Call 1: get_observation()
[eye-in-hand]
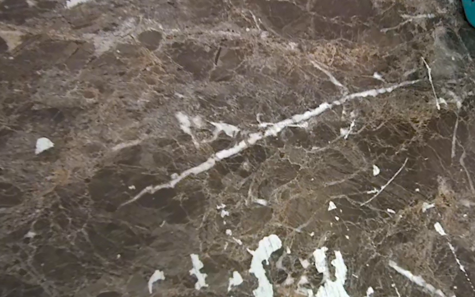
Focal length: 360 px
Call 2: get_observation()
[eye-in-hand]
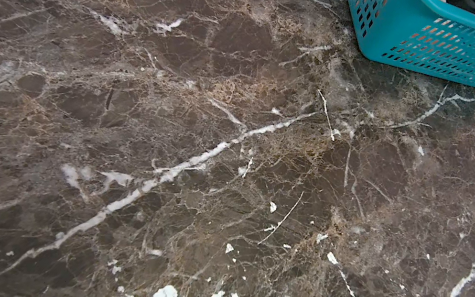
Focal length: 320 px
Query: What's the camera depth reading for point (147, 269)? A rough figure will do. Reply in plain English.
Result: Point (147, 269) appears at a camera distance of 215 millimetres.
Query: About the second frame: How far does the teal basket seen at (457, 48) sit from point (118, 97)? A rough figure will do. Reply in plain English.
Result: Point (118, 97) and the teal basket seen at (457, 48) are 357 millimetres apart.
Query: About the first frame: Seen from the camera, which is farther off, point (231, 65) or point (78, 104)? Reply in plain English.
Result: From the camera's viewpoint, the farther of point (231, 65) and point (78, 104) is point (231, 65).
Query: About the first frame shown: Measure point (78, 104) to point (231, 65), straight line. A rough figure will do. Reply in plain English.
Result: Measured in 3D, the distance from point (78, 104) to point (231, 65) is 110 millimetres.
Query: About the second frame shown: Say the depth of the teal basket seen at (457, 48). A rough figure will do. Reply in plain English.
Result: The teal basket seen at (457, 48) has a depth from the camera of 358 millimetres.
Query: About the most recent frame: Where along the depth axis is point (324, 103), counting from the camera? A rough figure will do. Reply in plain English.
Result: From the lens, point (324, 103) is about 339 millimetres away.
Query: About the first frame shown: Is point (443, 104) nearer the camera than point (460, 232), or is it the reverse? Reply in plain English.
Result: Of point (443, 104) and point (460, 232), the shallower in depth is point (460, 232).
